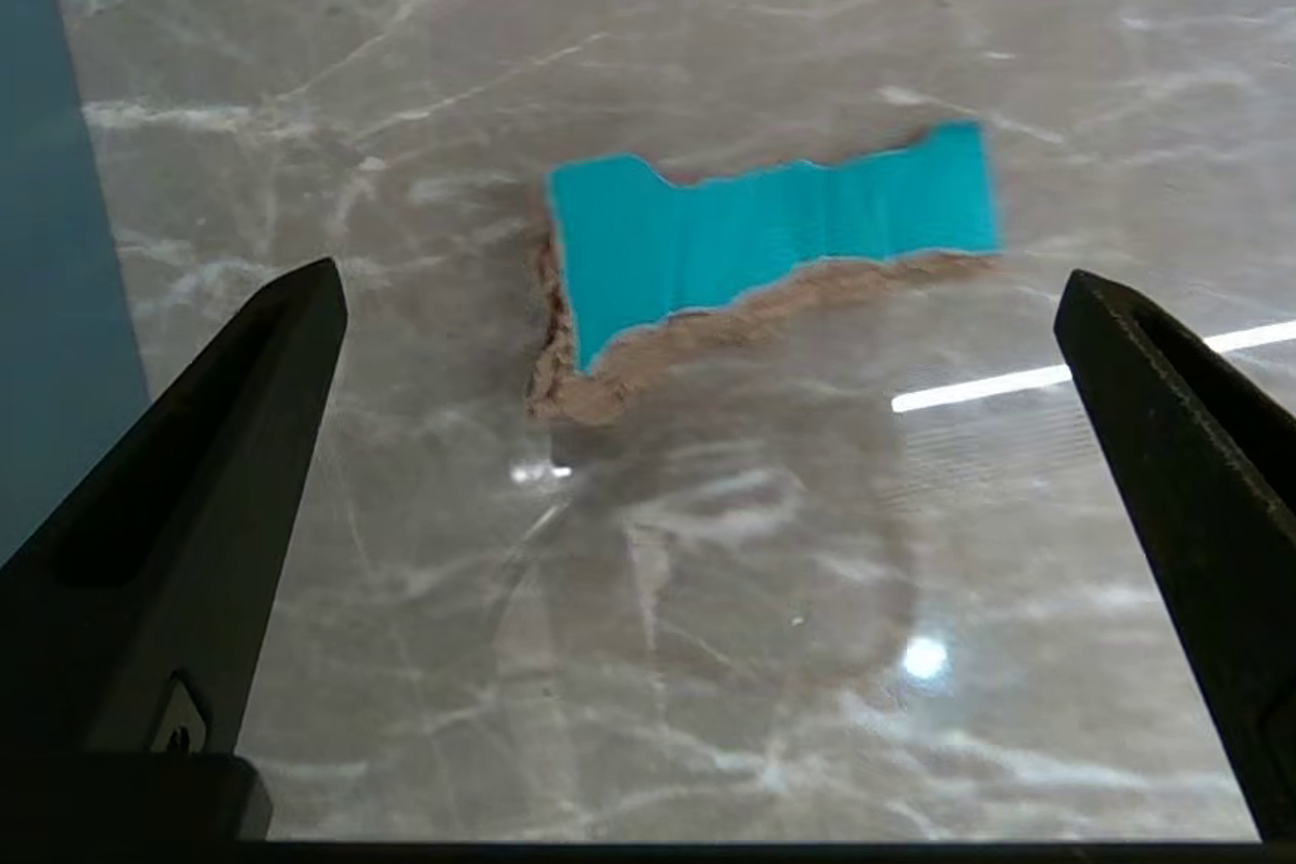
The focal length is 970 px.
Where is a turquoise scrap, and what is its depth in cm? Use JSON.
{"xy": [671, 248], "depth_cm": 20.8}
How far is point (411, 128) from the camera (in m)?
0.218
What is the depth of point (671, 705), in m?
0.209
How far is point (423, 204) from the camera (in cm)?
21.7
